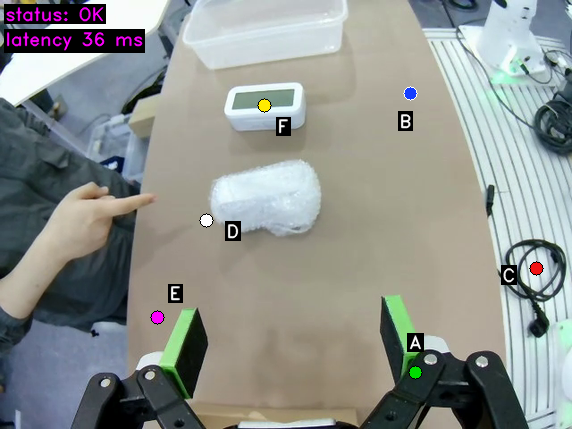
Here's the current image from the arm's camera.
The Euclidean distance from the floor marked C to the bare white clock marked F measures 61.2 centimetres.
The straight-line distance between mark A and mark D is 47.1 centimetres.
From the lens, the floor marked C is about 51.4 centimetres away.
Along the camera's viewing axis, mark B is 54.3 centimetres out.
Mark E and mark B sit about 59.1 centimetres from each other.
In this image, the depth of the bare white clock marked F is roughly 52.8 centimetres.
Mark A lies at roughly 9.0 centimetres from the camera.
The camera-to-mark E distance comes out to 48.2 centimetres.
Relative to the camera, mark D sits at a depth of 52.5 centimetres.
